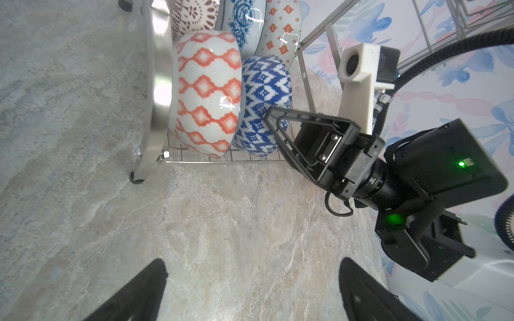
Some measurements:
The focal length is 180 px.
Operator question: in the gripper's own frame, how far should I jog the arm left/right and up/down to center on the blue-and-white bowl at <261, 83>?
right by 0.008 m; up by 0.074 m
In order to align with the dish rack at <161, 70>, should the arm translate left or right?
left
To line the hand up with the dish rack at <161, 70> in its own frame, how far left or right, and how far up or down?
left by 0.053 m; up by 0.086 m
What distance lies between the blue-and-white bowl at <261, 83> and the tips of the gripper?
0.148 m
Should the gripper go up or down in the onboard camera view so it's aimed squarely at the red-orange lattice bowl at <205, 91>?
up
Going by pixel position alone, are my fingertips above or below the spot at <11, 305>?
above
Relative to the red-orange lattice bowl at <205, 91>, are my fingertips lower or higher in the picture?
lower
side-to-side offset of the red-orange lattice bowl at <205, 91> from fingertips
left by 0.036 m
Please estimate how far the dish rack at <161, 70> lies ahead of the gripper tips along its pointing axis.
0.054 m
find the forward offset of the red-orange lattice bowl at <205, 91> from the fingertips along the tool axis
0.080 m
